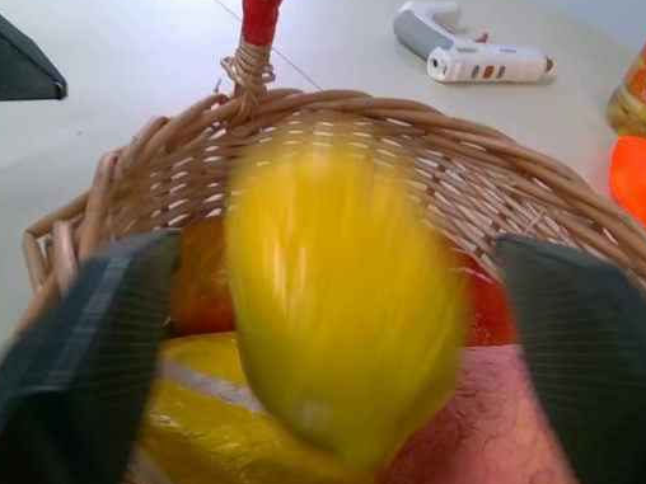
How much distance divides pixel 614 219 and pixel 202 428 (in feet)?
0.526

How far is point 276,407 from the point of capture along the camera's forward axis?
0.098 metres

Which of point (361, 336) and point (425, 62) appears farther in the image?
point (425, 62)

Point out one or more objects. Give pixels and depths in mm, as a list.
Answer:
- banana (218, 442): 129 mm
- lemon (336, 304): 95 mm
- peach (483, 456): 127 mm

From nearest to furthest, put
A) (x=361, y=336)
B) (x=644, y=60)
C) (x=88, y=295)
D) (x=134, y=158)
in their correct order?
1. (x=88, y=295)
2. (x=361, y=336)
3. (x=134, y=158)
4. (x=644, y=60)

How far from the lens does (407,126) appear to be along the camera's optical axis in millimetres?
222

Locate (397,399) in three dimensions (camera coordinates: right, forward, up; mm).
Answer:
(13, 93, -29)

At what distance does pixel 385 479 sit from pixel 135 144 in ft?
0.417

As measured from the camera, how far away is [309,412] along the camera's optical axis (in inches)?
3.63

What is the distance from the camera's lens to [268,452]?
5.08 inches

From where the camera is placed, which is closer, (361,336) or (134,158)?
(361,336)

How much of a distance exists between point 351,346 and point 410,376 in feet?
0.041

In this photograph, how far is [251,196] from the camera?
0.361 ft

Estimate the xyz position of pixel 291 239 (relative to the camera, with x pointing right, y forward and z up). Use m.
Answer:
(-0.006, 0.098, 0.001)

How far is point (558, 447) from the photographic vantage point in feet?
0.274

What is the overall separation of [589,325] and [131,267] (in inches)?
2.74

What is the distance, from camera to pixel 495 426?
0.130 m

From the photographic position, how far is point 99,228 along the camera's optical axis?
13.5 centimetres
